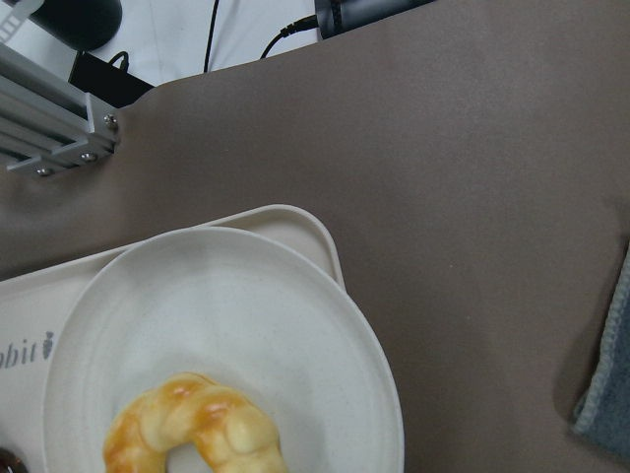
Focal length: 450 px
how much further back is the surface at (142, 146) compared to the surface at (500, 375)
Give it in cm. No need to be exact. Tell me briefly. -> About 7 cm.
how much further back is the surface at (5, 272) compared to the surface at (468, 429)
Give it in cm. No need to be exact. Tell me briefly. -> About 8 cm.
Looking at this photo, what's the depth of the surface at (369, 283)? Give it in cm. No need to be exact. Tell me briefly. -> Approximately 25 cm.
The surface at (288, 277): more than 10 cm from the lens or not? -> Yes.
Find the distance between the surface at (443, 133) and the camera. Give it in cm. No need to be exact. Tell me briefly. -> Roughly 25 cm.
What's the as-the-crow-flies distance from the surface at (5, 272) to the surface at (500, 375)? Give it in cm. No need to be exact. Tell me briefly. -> Estimated: 31 cm.
